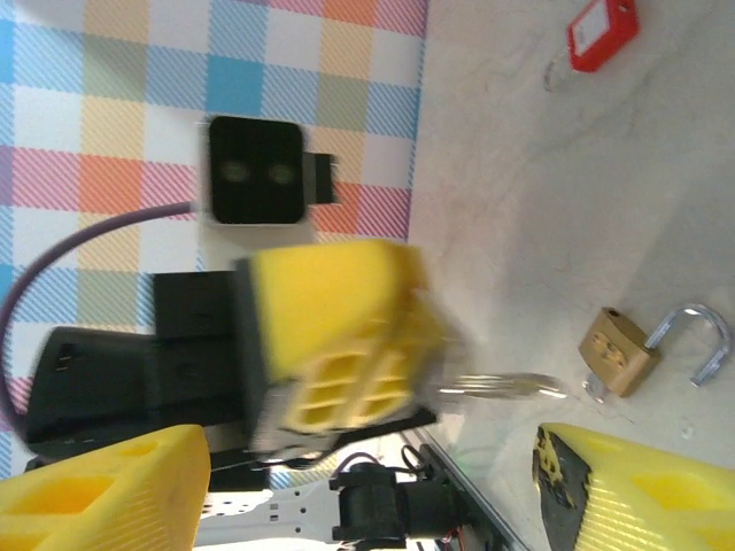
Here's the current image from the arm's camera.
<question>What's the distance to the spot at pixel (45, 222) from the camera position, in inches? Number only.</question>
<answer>26.6</answer>
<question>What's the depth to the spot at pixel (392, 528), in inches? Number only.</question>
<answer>18.3</answer>
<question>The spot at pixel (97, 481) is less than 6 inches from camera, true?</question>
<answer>yes</answer>
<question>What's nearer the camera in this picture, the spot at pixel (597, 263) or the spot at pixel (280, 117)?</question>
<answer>spot at pixel (597, 263)</answer>
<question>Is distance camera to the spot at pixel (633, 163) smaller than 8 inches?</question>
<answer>no</answer>
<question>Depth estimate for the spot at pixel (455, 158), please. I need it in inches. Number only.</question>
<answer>23.1</answer>
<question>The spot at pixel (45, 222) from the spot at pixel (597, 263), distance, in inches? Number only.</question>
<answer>29.2</answer>
